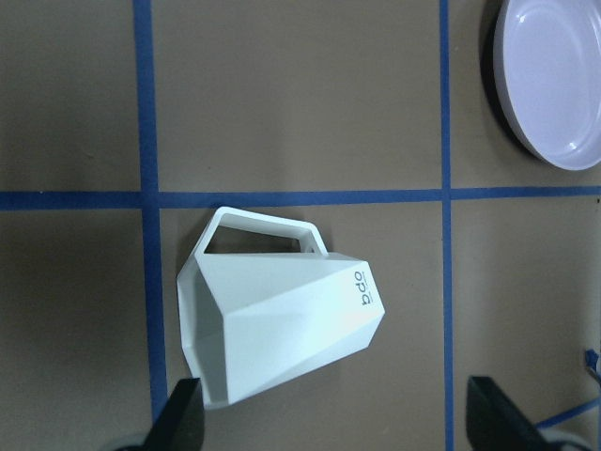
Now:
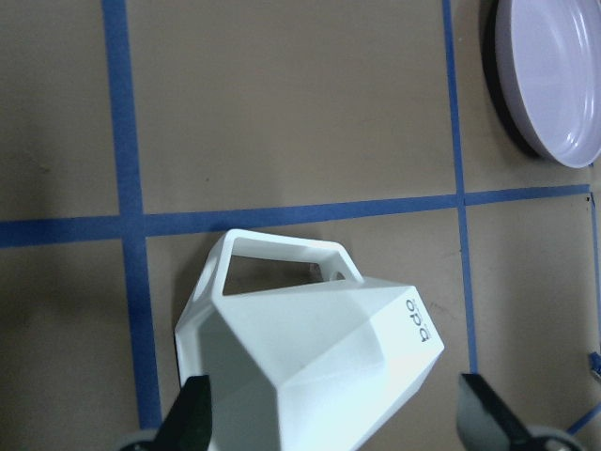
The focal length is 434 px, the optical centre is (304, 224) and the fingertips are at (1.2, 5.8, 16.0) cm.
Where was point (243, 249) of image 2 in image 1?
[230, 222]
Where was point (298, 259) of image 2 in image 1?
[279, 234]
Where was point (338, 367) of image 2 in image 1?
[277, 310]
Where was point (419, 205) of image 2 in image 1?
[401, 197]
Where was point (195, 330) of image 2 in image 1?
[191, 280]
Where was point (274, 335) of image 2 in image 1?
[232, 283]
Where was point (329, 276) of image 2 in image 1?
[304, 250]
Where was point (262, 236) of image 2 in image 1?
[246, 213]
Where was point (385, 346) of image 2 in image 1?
[327, 302]
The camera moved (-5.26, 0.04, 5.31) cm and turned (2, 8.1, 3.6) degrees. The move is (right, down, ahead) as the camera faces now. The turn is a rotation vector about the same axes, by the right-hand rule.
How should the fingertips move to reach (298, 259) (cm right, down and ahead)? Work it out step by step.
Same point in image 1: (279, 234)
Lens distortion: small
With the camera's turn undone = (279, 234) rotated by (-2, -8.1, -3.6) degrees = (218, 253)
Shift in x = 218 - 298 = -80 px
Pixels from centre = 218 - 304 = -86 px
Depth = (focal length · move right - pixels from centre · move ahead) / shift = (434 · (-5.26) - (-86) · 5.31) / (-80) = (-2282.84 - (-456.66)) / (-80) = -1826.18 / (-80) = 22.8 cm
Right of the camera = (x - centre x) · depth / focal length = (298 - 304) · 22.8 / 434 = -0.3 cm
Down from the camera = (y - centre y) · depth / focal length = (259 - 224) · 22.8 / 434 = 1.8 cm
Offset = (right, down, depth) - fingertips = (-0.3, 1.8, 22.8) - (1.2, 5.8, 16.0) = (-1.5, -4.0, 6.8) cm
Would closing now pinch that exact spot? no
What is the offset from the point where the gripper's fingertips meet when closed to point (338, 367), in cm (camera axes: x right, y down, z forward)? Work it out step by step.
Same point in image 1: (277, 310)
Lens distortion: small
With the camera's turn undone = (277, 310) rotated by (-2, -8.1, -3.6) degrees = (220, 331)
Shift in x = 220 - 338 = -118 px
Pixels from centre = 220 - 304 = -84 px
Depth = (focal length · move right - pixels from centre · move ahead) / shift = (434 · (-5.26) - (-84) · 5.31) / (-118) = (-2282.84 - (-446.04)) / (-118) = -1836.8 / (-118) = 15.6 cm
Right of the camera = (x - centre x) · depth / focal length = (338 - 304) · 15.6 / 434 = 1.2 cm
Down from the camera = (y - centre y) · depth / focal length = (367 - 224) · 15.6 / 434 = 5.1 cm
Offset = (right, down, depth) - fingertips = (1.2, 5.1, 15.6) - (1.2, 5.8, 16.0) = (0.0, -0.7, -0.4) cm
Would closing now pinch that exact spot? yes
